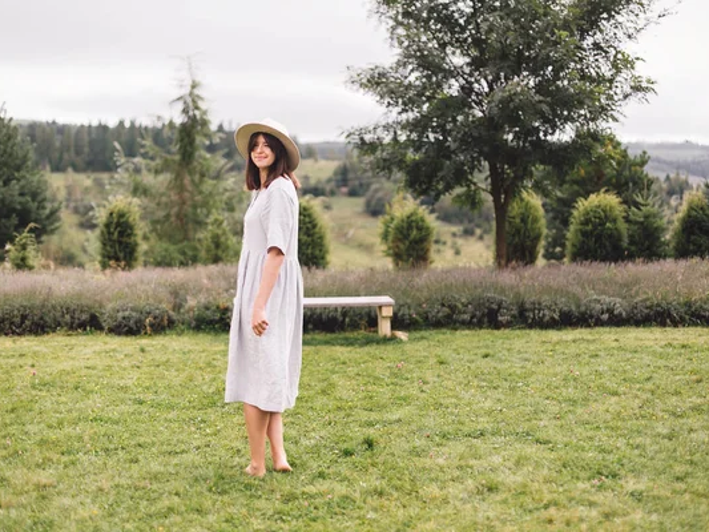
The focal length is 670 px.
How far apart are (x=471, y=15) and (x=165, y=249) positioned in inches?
484

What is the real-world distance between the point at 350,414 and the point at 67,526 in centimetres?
268

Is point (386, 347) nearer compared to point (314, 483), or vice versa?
point (314, 483)

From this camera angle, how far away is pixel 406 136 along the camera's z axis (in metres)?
12.6

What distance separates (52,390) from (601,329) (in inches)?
283

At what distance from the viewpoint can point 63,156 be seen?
212ft

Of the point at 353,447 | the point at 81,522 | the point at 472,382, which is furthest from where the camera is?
the point at 472,382

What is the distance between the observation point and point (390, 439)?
5233 mm

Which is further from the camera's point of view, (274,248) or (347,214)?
(347,214)

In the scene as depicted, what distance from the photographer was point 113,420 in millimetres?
5712

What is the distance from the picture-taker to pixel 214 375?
7286 mm

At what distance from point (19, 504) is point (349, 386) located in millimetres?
3420

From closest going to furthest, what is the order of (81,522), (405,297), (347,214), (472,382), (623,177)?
(81,522), (472,382), (405,297), (623,177), (347,214)

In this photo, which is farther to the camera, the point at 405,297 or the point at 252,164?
the point at 405,297

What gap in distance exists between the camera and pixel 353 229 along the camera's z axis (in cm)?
5694

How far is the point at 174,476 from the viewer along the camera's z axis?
4.54 meters

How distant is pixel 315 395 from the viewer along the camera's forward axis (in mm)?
6521

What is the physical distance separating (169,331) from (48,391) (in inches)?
139

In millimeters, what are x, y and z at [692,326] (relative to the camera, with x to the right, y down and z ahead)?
(4898, 878, 9699)

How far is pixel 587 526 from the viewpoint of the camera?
370 cm

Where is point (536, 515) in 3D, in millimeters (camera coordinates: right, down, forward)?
(1054, 1443, 3863)

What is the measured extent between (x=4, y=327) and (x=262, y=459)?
7.25 meters

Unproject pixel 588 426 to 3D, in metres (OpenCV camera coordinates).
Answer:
(1.88, 1.29, 5.38)
